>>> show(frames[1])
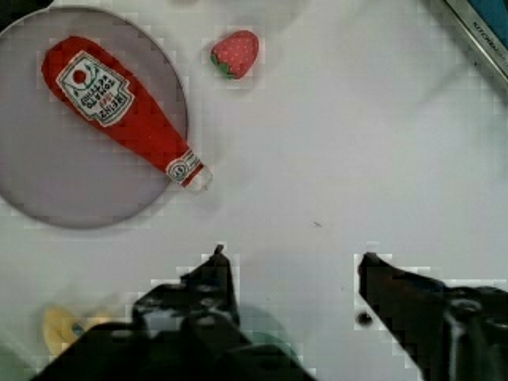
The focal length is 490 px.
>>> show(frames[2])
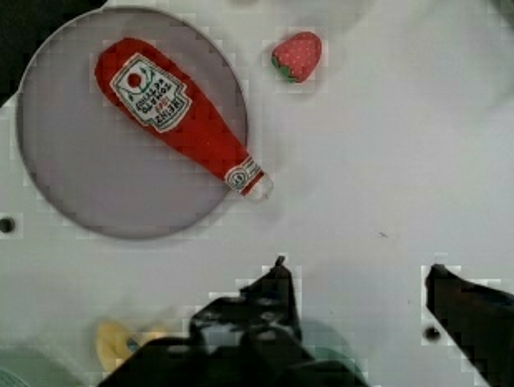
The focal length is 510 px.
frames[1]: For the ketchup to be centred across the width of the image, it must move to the right.
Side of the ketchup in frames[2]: left.
